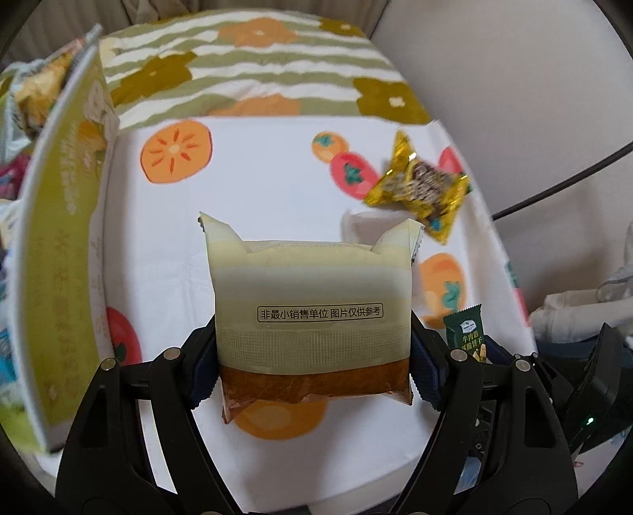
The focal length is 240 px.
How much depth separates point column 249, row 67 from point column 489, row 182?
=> 106 mm
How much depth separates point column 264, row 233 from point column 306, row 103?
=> 279 mm
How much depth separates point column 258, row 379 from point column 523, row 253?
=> 486 mm
